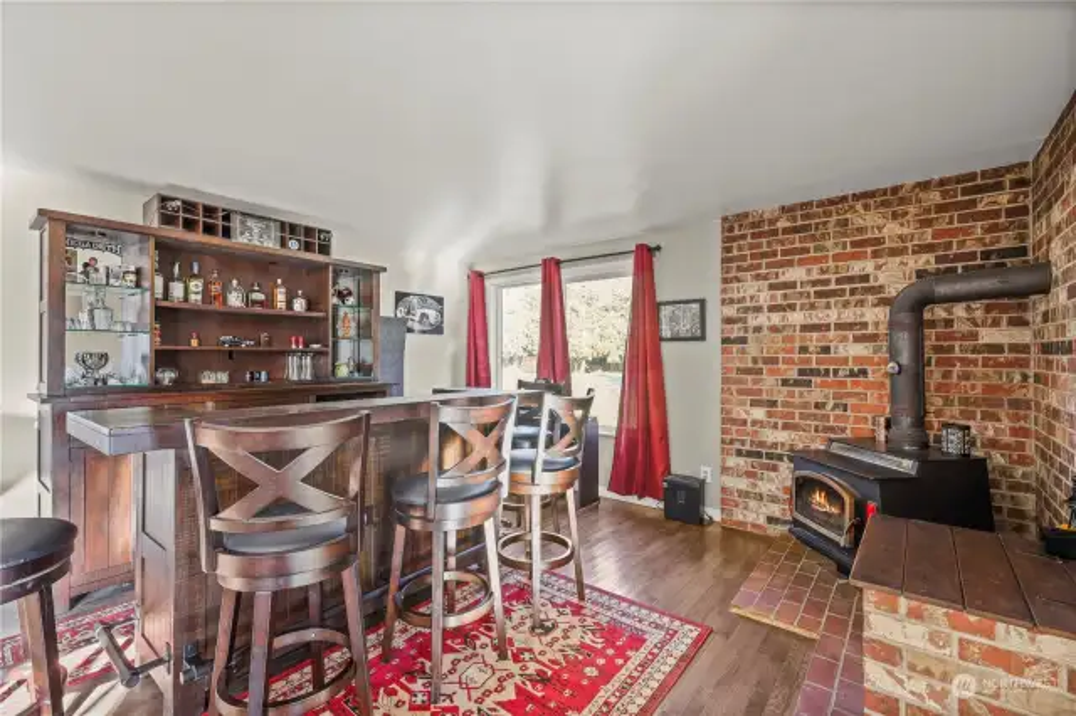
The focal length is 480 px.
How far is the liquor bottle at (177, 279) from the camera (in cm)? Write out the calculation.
Opposite edges: (176, 261), (176, 302)
Actual span ≈ 27.0 cm
Span in the image = 302 - 261 = 41 px
Depth = focal length * actual span / span in the image = 480 * 27.0 / 41 = 316.1 cm
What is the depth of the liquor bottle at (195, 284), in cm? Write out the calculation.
Opposite edges: (195, 260), (195, 303)
Actual span ≈ 29.5 cm
Span in the image = 303 - 260 = 43 px
Depth = focal length * actual span / span in the image = 480 * 29.5 / 43 = 329.3 cm
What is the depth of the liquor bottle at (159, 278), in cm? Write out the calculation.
Opposite edges: (158, 250), (157, 300)
Actual span ≈ 32.3 cm
Span in the image = sqrt((158 - 157)^2 + (300 - 250)^2) = 50 px
Depth = focal length * actual span / span in the image = 480 * 32.3 / 50 = 310.1 cm
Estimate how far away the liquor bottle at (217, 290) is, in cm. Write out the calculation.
Opposite edges: (214, 269), (217, 307)
Actual span ≈ 26.5 cm
Span in the image = sqrt((217 - 214)^2 + (307 - 269)^2) = 38 px
Depth = focal length * actual span / span in the image = 480 * 26.5 / 38 = 334.7 cm
